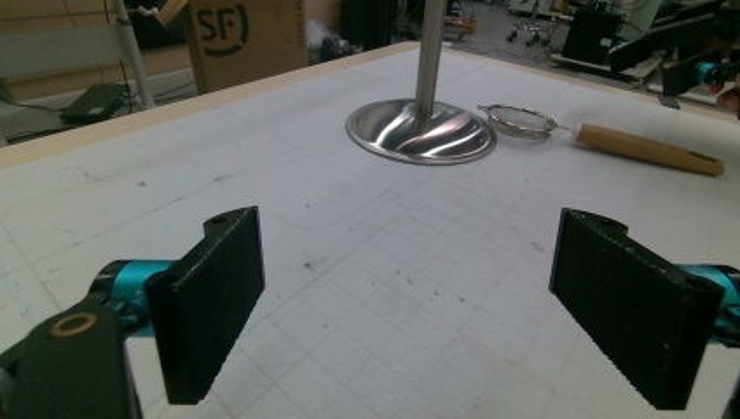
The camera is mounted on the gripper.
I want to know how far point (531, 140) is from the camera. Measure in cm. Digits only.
37.5
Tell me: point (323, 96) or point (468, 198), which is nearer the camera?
point (468, 198)
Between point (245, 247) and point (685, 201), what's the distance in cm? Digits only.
35.0
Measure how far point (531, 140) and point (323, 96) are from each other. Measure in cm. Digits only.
23.1
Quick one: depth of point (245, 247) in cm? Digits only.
9.4
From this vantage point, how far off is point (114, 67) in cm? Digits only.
208.0
